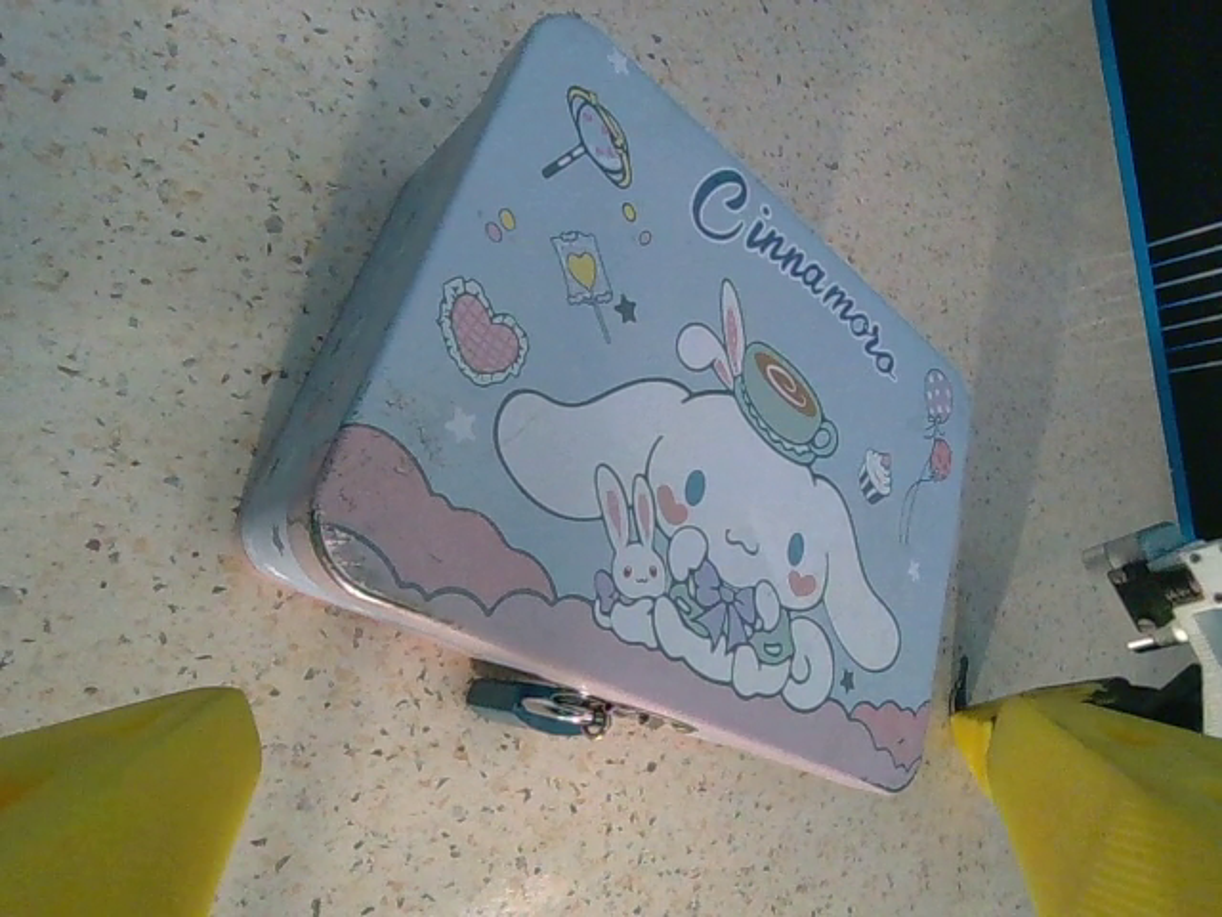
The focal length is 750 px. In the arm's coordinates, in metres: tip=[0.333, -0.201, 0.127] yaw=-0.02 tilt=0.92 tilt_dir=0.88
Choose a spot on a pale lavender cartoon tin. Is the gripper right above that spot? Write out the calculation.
Pale lavender cartoon tin: at (613, 440)
Going straight down, the gripper lands at: (328, 668)
Offset right in the picture ~ 0.029 m
Offset up in the picture ~ 0.049 m
Picture right, in the arm's axes = (cos(yaw), sin(yaw)) = (cos(-0.02), sin(-0.02)) = (1.000, -0.020)
Picture up, in the arm's axes = (-sin(yaw), cos(yaw)) = (0.020, 1.000)
Move = offset right * picture right + offset up * picture up = 0.029 * (1.000, -0.020) + 0.049 * (0.020, 1.000) = (0.030, 0.048) m
Target = tip + move = (0.333, -0.201) + (0.030, 0.048) = (0.363, -0.153) m
Distance to move = sqrt(0.030**2 + 0.048**2) = 0.057 m
Lined up (within 0.02 m)? 0.057 >= 0.02, so no
